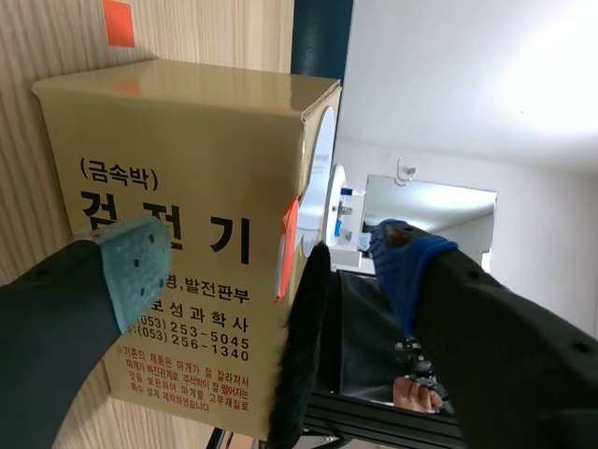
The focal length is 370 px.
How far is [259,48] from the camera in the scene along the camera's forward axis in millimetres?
376

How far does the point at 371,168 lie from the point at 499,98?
1041mm

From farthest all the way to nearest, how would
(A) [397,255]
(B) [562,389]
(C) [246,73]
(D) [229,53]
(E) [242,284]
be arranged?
(D) [229,53] > (C) [246,73] > (E) [242,284] > (A) [397,255] > (B) [562,389]

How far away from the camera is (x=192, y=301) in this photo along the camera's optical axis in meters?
0.152

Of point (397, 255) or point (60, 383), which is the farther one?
point (397, 255)

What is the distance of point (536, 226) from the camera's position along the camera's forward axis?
248.5cm

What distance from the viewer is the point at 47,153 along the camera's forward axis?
138 mm

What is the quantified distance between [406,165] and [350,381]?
6.362ft

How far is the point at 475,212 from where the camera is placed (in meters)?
2.790

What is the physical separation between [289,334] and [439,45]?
1.650 meters

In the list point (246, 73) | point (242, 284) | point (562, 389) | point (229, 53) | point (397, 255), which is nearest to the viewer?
point (562, 389)

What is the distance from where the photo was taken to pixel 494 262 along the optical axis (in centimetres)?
250.4

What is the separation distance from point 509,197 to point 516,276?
0.543m

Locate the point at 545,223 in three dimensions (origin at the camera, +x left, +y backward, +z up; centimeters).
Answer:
(-165.0, -247.8, -0.4)

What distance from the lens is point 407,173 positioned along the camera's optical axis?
2.656m

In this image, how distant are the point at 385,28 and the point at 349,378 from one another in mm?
1309

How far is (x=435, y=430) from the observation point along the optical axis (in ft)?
2.572

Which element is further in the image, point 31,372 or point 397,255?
point 397,255

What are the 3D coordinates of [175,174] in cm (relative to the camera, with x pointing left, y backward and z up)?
(4.5, -12.6, 1.7)

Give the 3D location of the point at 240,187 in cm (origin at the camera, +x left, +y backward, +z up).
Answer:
(2.1, -12.3, 1.2)

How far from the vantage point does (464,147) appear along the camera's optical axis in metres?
2.425

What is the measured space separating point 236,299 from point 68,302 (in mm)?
76
